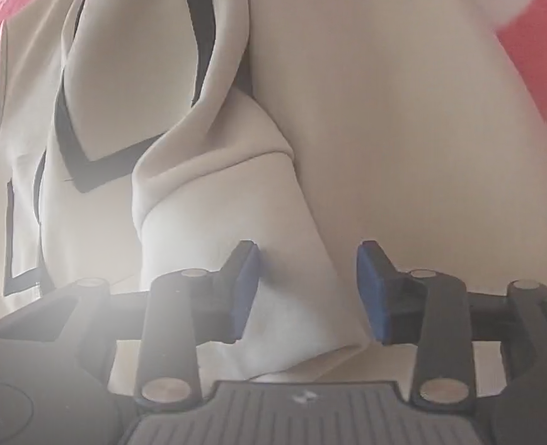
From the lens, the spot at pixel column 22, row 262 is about 36.7 cm away.
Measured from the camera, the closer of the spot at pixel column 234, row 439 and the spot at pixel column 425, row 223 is the spot at pixel column 234, row 439.
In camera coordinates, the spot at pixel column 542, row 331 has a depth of 6.8 cm.
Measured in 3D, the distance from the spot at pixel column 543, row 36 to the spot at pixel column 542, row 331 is 17.1 cm.
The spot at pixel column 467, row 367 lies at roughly 6.4 cm from the camera.
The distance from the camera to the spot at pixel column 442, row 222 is 16.3 cm.
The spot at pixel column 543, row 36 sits 17.9 cm from the camera.
